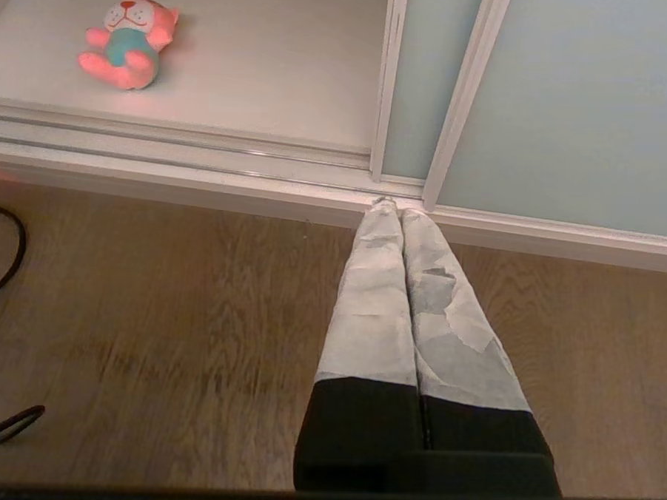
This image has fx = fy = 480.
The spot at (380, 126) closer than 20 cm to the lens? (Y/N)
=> N
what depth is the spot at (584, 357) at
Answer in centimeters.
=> 69.1 cm
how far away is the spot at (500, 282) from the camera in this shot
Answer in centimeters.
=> 73.7 cm
